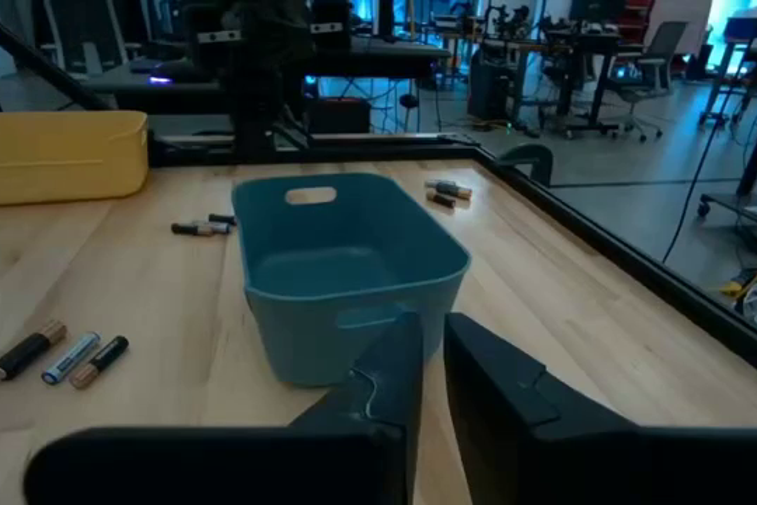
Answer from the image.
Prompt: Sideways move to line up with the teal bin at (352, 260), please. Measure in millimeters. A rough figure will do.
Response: 45 mm to the left

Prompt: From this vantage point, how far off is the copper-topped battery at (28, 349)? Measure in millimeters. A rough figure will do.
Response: 300 mm

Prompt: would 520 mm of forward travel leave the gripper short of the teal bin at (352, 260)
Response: no

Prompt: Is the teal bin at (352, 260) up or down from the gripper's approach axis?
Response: down

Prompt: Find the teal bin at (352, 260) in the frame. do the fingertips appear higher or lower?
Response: lower

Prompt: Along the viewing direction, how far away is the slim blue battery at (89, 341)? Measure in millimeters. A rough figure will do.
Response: 314 mm

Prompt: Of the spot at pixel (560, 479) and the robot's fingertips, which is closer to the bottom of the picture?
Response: the spot at pixel (560, 479)

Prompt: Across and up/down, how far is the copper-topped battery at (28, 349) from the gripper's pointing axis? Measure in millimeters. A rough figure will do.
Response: 249 mm to the left, then 109 mm down

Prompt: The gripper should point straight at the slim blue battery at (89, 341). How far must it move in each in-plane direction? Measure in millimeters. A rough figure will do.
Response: 218 mm to the left, then 111 mm down

